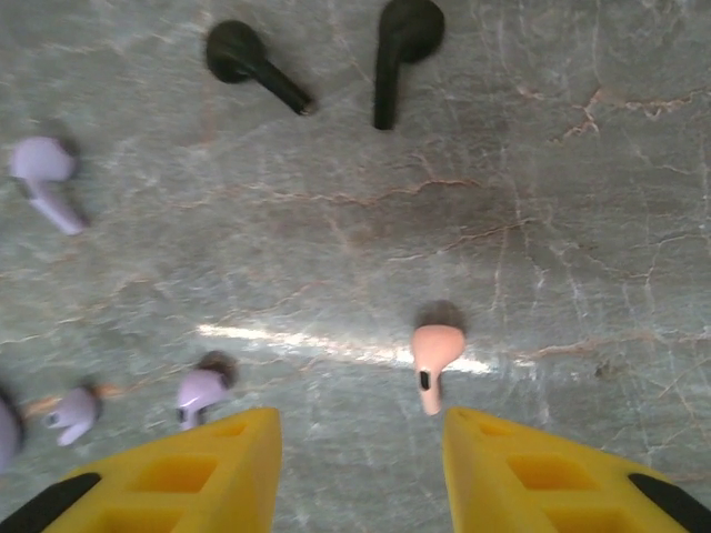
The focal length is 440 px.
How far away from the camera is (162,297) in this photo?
0.506ft

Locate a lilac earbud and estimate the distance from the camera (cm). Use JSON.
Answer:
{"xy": [42, 163], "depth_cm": 13.6}

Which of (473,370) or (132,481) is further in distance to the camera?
(473,370)

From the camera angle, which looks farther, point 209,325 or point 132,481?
point 209,325

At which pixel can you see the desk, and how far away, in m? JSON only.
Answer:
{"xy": [578, 199], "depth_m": 0.117}

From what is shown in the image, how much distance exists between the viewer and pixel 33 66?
0.138 m

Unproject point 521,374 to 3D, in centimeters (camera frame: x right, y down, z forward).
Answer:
(5.1, 3.5, 13.5)

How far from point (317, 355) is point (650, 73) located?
0.124 m

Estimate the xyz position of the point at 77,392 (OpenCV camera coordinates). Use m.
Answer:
(-0.113, 0.052, 0.172)

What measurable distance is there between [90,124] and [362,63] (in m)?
0.092

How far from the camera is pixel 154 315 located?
0.158 meters

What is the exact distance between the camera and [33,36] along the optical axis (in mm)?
135

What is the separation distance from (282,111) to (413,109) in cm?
3.8

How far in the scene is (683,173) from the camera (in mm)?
110

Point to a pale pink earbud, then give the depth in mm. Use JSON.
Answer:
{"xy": [434, 352], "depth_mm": 127}

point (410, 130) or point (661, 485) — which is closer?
point (661, 485)

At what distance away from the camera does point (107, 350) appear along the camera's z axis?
16.7 cm

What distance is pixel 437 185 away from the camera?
12.4cm

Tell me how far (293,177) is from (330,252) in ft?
0.084

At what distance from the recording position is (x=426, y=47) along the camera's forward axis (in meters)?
0.108

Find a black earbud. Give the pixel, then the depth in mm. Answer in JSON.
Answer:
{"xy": [240, 54], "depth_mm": 112}
